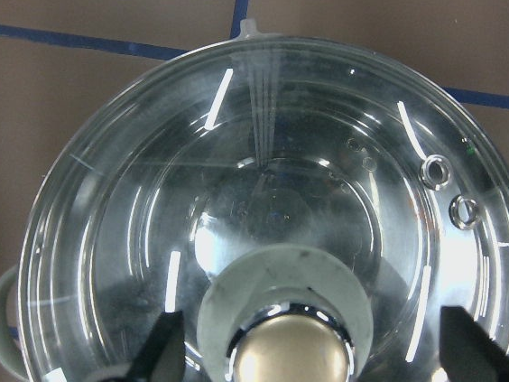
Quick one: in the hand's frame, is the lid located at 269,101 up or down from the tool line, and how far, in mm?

up 83

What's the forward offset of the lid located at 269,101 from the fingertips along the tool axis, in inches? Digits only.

2.3

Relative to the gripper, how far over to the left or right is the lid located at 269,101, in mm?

left 16

